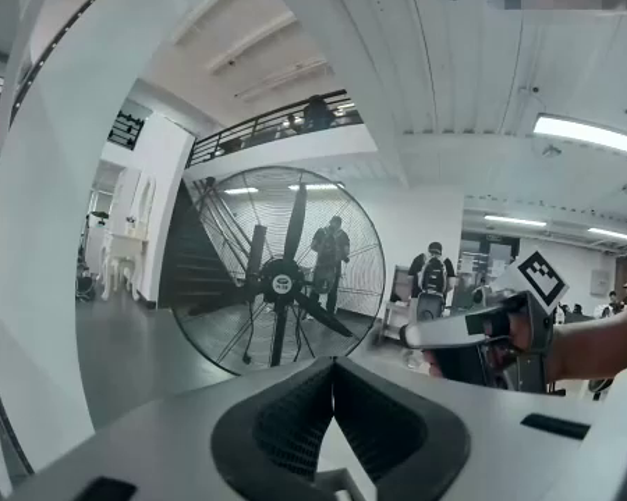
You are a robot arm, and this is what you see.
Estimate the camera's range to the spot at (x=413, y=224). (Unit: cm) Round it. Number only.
314
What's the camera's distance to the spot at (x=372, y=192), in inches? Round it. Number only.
138
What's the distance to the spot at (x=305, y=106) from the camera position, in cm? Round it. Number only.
338
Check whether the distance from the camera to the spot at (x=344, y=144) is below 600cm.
yes
